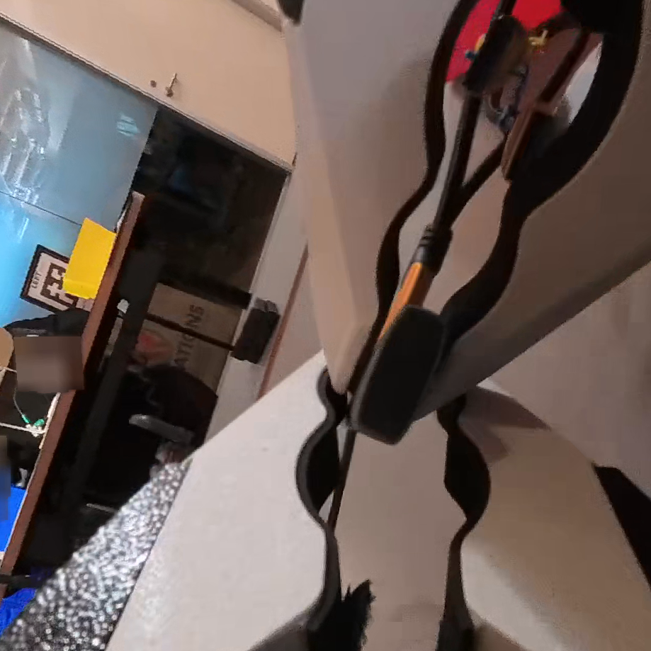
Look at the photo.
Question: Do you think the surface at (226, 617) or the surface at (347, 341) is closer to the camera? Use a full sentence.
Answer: Of the two, the surface at (226, 617) and the surface at (347, 341), the one nearest the camera is the surface at (226, 617).

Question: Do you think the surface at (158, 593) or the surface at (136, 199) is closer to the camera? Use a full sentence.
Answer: Of the two, the surface at (158, 593) and the surface at (136, 199), the one nearest the camera is the surface at (158, 593).

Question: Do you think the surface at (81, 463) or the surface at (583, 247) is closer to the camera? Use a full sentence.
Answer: Of the two, the surface at (81, 463) and the surface at (583, 247), the one nearest the camera is the surface at (583, 247).

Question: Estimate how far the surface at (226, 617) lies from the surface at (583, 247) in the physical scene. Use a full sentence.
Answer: The surface at (583, 247) and the surface at (226, 617) are 7.2 cm apart.

